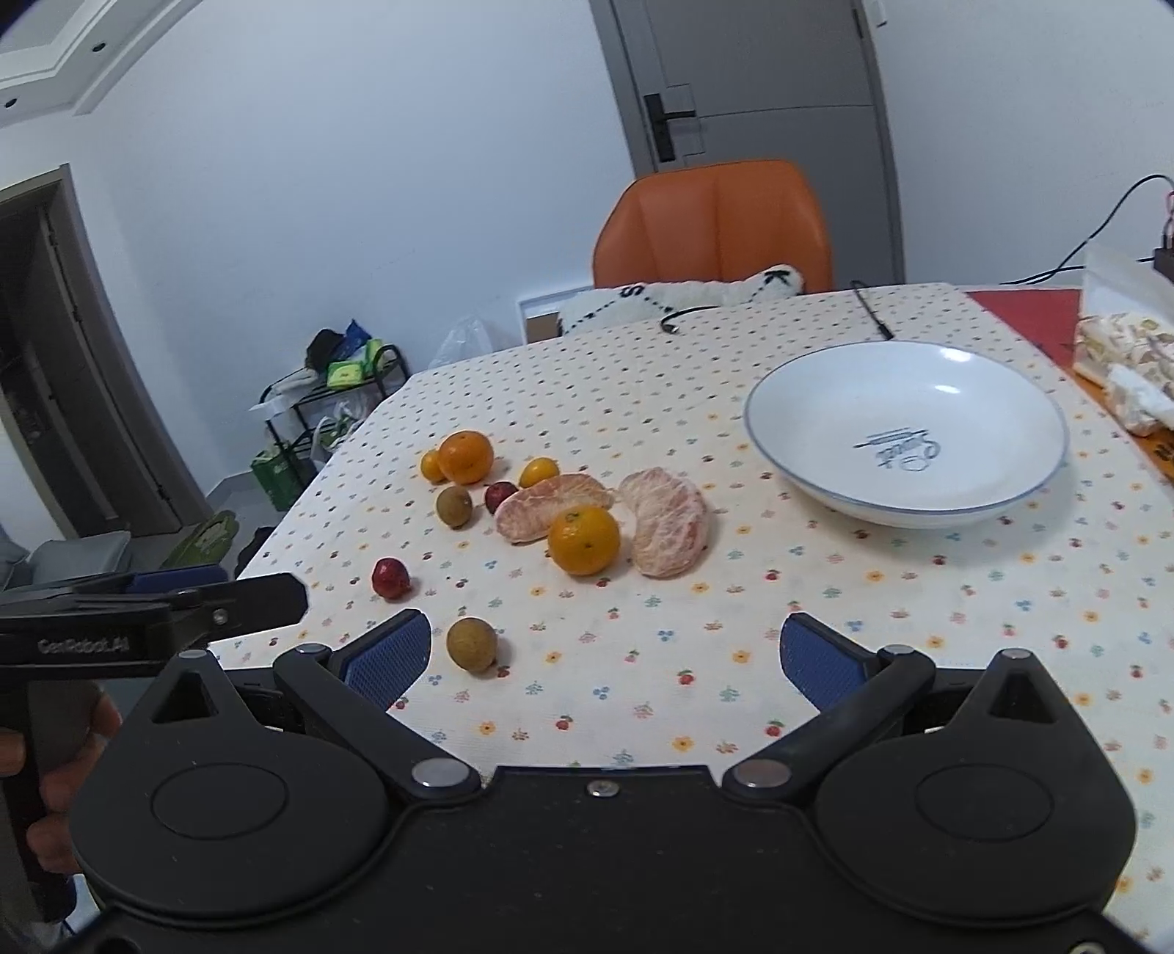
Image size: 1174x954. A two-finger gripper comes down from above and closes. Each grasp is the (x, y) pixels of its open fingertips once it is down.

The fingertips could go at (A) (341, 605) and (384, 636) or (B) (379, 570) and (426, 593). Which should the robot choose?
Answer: B

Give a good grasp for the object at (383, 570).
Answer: [[368, 604], [420, 566]]

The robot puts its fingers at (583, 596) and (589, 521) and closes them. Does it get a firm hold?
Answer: Yes

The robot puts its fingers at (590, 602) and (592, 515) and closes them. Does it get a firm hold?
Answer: Yes

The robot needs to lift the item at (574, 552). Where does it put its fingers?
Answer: [[543, 548], [640, 561]]

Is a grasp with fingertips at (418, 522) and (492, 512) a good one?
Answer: No

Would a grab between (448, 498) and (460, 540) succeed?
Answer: Yes

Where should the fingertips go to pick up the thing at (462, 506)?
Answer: [[434, 531], [484, 500]]

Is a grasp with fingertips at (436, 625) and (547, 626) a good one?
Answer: No

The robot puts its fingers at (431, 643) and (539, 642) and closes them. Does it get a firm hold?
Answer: Yes

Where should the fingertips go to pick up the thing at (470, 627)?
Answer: [[424, 652], [540, 652]]

